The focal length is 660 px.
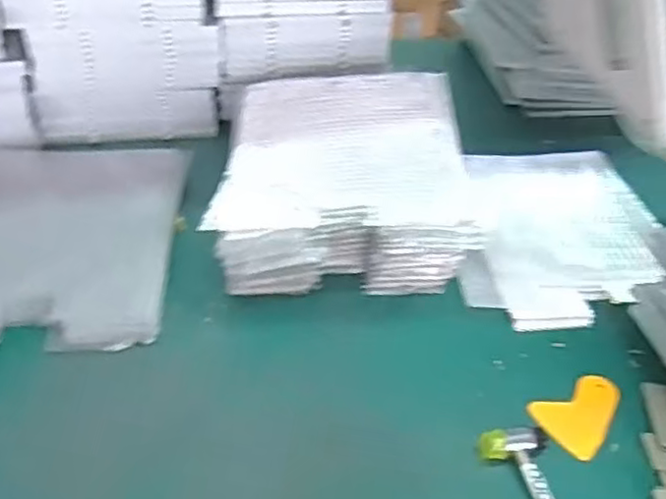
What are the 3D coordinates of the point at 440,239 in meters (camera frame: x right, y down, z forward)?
(0.104, -0.010, 0.642)

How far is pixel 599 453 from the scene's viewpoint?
62.4 centimetres

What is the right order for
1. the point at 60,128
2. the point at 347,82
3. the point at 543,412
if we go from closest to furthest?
the point at 543,412, the point at 347,82, the point at 60,128

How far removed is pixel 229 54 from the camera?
951 millimetres

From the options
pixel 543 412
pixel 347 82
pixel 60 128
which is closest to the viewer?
pixel 543 412

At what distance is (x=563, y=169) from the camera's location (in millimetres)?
972

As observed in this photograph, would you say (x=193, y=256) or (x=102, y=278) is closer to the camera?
(x=102, y=278)

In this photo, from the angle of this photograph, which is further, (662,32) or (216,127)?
(216,127)

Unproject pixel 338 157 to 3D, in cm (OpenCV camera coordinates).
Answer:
(0.7, -10.4, 74.9)

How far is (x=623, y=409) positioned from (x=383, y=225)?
30.4 centimetres

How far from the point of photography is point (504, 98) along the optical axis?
1.143m

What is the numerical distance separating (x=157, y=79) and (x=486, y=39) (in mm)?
562

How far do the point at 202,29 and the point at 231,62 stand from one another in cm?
6.3

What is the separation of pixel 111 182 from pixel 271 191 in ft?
0.912

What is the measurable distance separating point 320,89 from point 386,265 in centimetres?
27.1

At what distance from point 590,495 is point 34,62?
83.8cm

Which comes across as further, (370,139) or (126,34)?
(126,34)

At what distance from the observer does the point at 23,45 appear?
0.877m

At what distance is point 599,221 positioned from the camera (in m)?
0.871

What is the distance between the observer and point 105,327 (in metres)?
0.687

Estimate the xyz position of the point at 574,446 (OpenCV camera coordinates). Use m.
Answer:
(0.229, 0.188, 0.630)

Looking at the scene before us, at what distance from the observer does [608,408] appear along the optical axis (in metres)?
0.662

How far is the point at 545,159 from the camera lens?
100.3 centimetres
